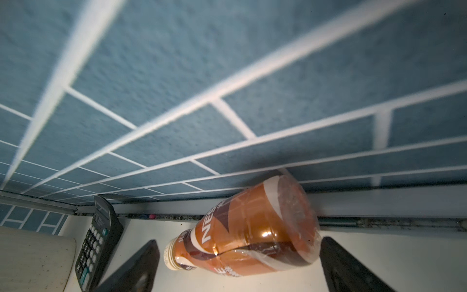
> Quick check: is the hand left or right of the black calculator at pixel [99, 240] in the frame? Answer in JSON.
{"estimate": "right"}
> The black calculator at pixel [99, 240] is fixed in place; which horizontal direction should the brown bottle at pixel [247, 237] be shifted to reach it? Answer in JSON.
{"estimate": "left"}
